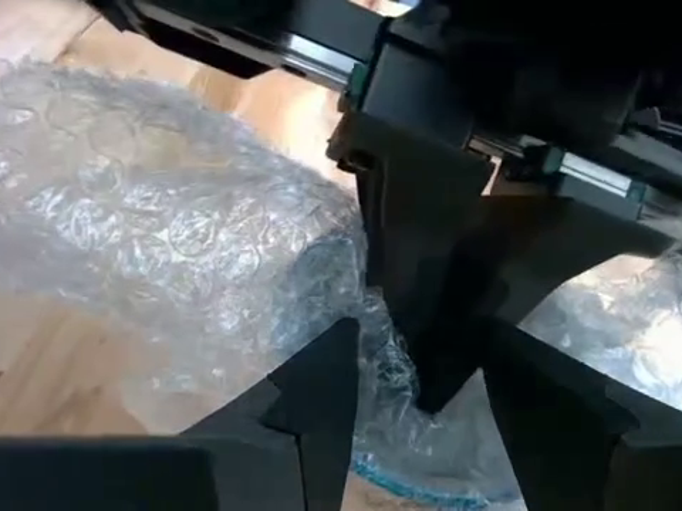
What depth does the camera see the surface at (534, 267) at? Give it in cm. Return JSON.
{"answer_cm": 9.3}
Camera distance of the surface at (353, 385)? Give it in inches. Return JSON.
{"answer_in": 3.7}
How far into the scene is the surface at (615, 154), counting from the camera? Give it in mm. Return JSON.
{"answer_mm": 84}
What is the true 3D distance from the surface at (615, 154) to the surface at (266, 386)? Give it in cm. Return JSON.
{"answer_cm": 7.6}
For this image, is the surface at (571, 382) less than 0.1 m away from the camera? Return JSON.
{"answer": true}
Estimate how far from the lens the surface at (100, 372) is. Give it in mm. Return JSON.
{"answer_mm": 173}
